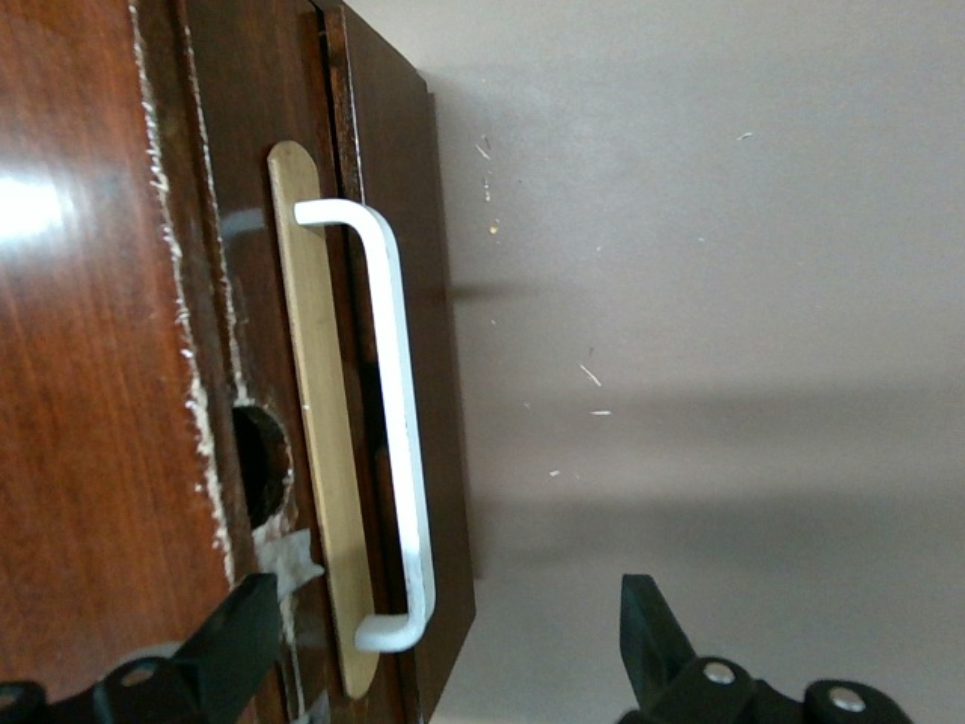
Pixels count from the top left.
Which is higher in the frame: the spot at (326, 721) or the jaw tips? In the frame, the jaw tips appear higher than the spot at (326, 721).
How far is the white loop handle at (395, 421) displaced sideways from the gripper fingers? Should be 2.1 cm left.
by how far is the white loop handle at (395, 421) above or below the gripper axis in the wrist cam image That's 4.1 cm up, gripper frame.
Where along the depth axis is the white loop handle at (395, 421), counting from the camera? Looks like 19.8 cm.
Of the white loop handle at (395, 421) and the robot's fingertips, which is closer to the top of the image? The white loop handle at (395, 421) is closer to the top edge than the robot's fingertips.
